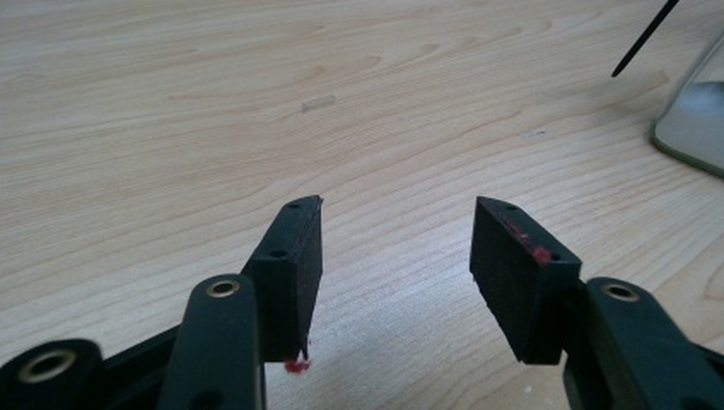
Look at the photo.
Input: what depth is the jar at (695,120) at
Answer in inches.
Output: 7.5 in.
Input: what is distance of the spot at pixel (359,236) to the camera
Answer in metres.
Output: 0.157 m.
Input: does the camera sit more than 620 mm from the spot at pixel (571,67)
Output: No.
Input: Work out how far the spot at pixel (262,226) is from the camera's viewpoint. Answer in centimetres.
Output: 15.9 cm.
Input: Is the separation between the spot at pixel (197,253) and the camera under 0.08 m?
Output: No.
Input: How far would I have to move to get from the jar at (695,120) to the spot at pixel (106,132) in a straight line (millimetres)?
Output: 310 mm.
